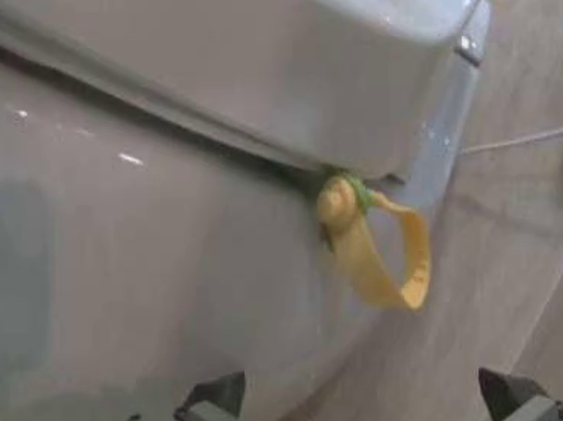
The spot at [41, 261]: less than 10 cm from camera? No.
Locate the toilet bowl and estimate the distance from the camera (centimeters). [85, 307], 17.4 cm
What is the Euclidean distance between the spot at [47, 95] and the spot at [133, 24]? It comes to 3.1 cm.
